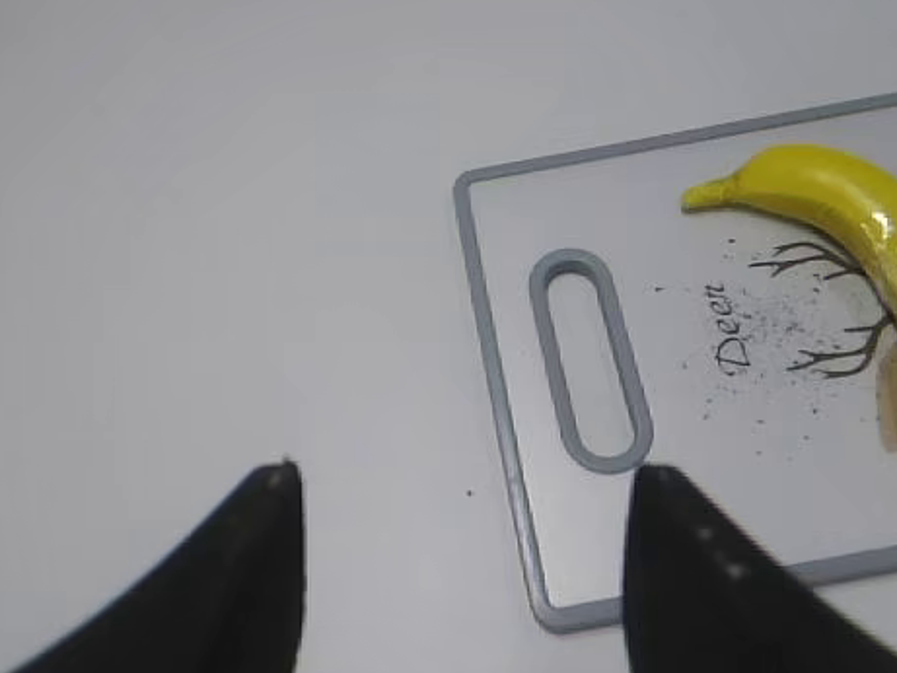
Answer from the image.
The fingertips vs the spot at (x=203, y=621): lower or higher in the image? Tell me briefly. The fingertips are higher in the image.
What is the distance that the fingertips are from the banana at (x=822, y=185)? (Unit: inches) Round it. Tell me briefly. Something like 14 in.
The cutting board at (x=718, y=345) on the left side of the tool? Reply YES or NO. NO
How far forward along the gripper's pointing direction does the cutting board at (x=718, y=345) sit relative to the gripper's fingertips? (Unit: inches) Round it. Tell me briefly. The cutting board at (x=718, y=345): 12 in.
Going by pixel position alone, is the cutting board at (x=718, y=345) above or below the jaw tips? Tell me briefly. The cutting board at (x=718, y=345) appears above the jaw tips in the image.
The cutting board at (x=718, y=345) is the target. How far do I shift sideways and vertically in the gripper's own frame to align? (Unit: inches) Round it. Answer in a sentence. It's 5 in right and 4 in down.
